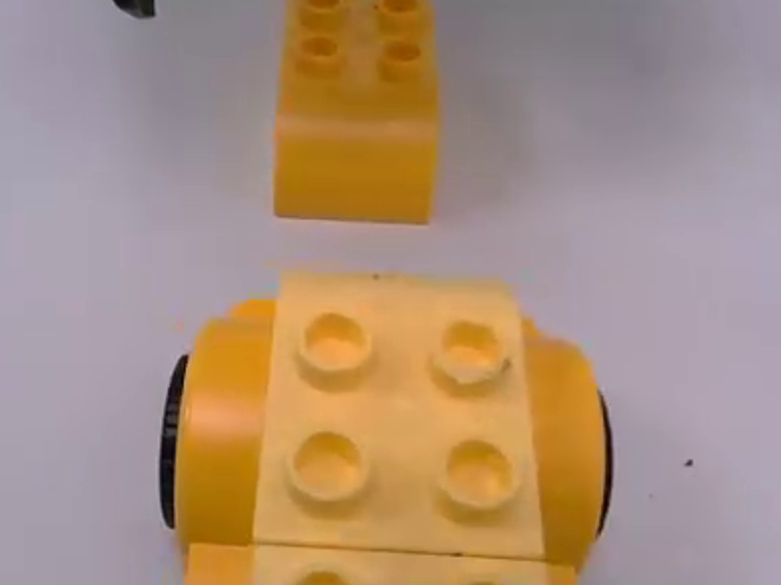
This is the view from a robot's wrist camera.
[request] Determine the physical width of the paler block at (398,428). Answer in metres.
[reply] 0.03 metres
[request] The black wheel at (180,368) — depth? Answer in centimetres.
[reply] 11 centimetres
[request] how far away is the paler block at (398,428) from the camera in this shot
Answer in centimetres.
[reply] 9 centimetres
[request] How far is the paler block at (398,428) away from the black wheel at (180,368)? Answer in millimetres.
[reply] 34 millimetres
